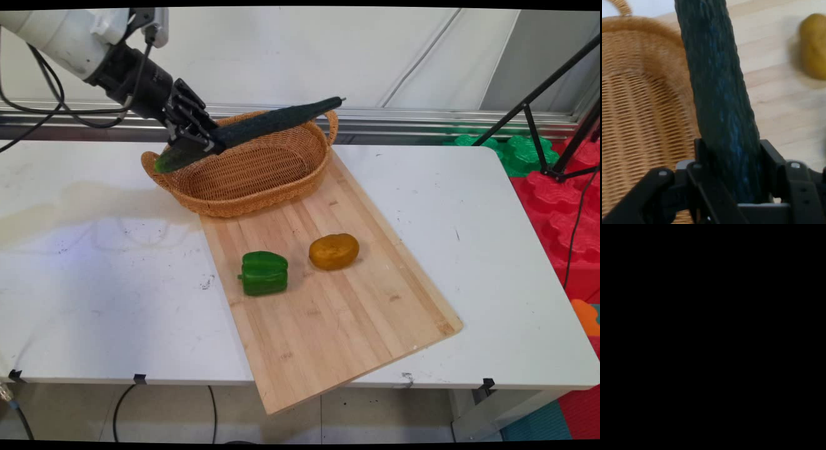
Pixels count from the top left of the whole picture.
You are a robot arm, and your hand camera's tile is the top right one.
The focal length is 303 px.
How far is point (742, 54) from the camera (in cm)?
45.5
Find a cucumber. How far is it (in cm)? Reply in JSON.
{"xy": [718, 88], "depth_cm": 16.4}
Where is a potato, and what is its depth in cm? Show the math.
Pixel: (819, 46)
Endpoints: (818, 13), (818, 78)
Apparent span = 78 - 13 = 65 px
Real span ≈ 8.5 cm
Depth = focal length × real span / apparent span = 303 × 8.5 / 65 = 39.6 cm
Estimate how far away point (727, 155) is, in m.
0.156
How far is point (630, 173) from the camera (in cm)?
39.6
